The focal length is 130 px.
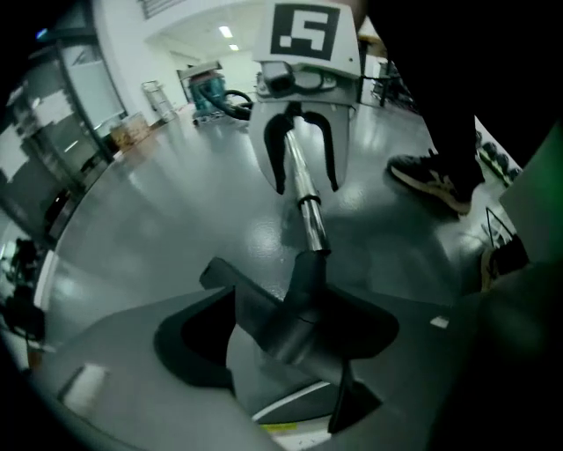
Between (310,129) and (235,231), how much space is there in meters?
0.523

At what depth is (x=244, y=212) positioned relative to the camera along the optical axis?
10.10 inches

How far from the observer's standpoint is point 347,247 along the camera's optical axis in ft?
0.649

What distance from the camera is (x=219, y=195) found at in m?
0.293

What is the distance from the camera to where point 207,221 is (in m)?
0.251

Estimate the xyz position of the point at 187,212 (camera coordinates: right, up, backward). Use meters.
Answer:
(-0.217, 0.023, -0.272)

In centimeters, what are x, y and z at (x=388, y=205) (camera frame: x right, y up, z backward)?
(23.3, 3.7, -24.1)

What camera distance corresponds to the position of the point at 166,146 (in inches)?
25.82

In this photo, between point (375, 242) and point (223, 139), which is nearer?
point (375, 242)

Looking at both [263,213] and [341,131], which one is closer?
[341,131]

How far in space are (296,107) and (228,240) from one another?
219 millimetres

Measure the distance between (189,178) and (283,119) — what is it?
36.7cm

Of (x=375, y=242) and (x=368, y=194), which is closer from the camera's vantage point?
(x=375, y=242)

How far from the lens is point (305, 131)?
0.481 m

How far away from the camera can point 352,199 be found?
0.840 ft

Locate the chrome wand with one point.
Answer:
(301, 181)

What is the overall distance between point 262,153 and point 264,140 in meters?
0.016

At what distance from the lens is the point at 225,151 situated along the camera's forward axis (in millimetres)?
429
